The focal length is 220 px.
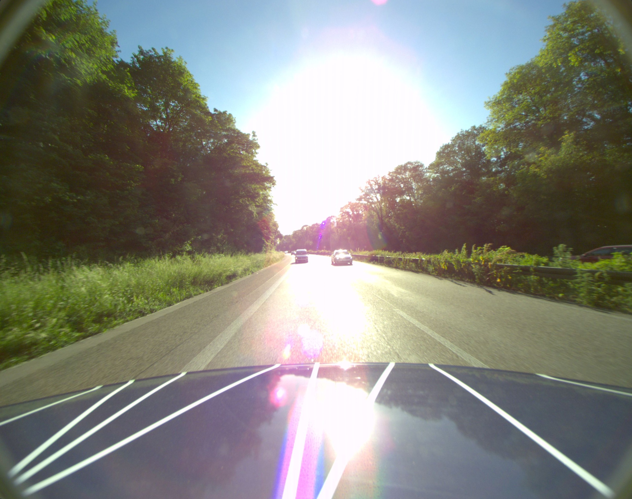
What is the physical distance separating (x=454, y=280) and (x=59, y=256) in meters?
15.3

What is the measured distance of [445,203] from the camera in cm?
3731

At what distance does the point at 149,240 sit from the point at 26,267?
5656 millimetres

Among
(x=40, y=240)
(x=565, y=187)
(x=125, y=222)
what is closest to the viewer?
(x=40, y=240)

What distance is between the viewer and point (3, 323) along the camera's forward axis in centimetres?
400

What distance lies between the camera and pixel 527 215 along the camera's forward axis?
22.5m

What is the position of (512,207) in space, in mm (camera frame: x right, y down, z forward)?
(21882, -4926, 24874)

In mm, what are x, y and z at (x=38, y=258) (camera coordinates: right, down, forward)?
(-9133, 227, 7263)

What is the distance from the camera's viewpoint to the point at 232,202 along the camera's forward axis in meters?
24.2

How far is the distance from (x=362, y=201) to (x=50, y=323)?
7609 cm

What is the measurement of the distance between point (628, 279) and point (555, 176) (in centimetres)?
2125

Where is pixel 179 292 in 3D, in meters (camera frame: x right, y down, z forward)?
(-5.13, 1.49, 8.24)

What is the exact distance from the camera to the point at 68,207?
854 cm

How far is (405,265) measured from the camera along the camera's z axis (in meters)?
14.8

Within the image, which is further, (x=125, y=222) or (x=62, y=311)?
(x=125, y=222)

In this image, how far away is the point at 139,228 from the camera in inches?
435

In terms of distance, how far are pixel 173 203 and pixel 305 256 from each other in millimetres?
17219

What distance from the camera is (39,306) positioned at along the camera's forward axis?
13.5 feet

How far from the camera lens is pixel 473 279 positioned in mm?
9309

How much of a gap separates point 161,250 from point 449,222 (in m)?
37.6

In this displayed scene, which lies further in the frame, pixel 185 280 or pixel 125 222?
pixel 125 222

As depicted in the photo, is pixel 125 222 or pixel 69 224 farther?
pixel 125 222

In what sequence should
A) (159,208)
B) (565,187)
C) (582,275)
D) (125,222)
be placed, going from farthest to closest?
(565,187)
(159,208)
(125,222)
(582,275)
